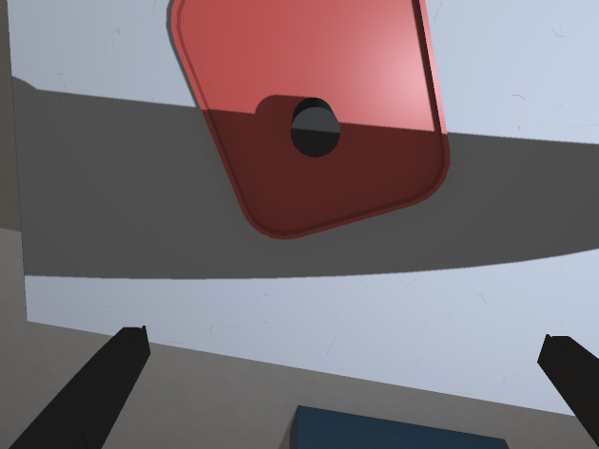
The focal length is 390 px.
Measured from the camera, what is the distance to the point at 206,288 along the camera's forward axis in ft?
1.548

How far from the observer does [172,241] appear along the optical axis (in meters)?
0.447

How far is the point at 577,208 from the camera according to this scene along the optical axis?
429mm

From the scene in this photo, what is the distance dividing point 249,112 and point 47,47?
19.5 centimetres

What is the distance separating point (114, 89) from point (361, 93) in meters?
0.239

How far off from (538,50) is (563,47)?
0.074 ft

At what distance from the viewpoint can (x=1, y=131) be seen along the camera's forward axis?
1147 mm

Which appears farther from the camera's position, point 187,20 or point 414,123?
point 414,123

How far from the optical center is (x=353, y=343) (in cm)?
50.4

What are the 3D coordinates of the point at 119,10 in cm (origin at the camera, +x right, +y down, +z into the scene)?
(-16.2, -19.2, 35.5)

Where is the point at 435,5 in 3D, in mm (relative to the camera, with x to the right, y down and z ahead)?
(122, -197, 352)

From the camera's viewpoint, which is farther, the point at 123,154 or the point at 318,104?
the point at 123,154

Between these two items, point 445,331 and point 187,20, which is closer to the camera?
point 187,20

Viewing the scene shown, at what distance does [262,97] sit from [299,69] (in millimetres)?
44

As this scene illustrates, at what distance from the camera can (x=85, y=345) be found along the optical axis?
145.8 cm

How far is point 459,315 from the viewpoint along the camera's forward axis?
48.6 cm

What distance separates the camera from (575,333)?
49.7 centimetres
